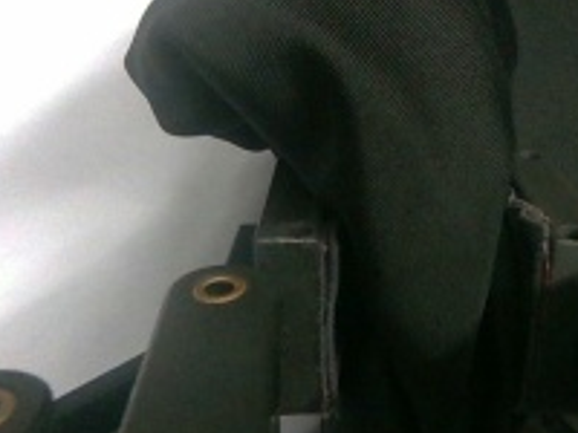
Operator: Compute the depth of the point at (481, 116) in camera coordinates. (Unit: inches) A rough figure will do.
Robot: 3 in
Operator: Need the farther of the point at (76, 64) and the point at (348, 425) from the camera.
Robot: The point at (76, 64)
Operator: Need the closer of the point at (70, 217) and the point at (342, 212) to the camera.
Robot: The point at (342, 212)
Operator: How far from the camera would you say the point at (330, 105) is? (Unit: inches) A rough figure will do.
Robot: 3 in
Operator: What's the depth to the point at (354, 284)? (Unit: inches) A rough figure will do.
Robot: 3 in
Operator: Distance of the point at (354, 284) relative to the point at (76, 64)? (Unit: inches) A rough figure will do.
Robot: 3 in
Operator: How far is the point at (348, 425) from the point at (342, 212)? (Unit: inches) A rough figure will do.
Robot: 1 in
